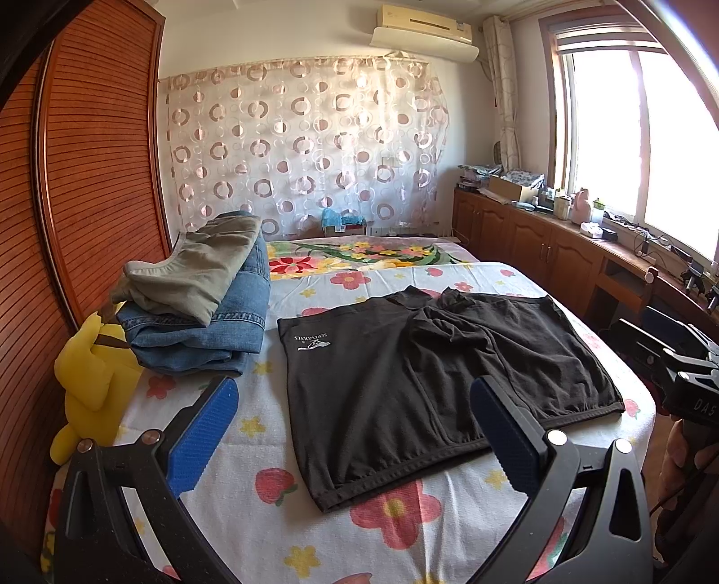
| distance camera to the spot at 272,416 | 24cm |
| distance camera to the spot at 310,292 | 45cm |
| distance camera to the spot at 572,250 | 109cm |
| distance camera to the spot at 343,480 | 19cm |
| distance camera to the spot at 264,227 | 203cm |
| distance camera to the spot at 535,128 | 142cm |
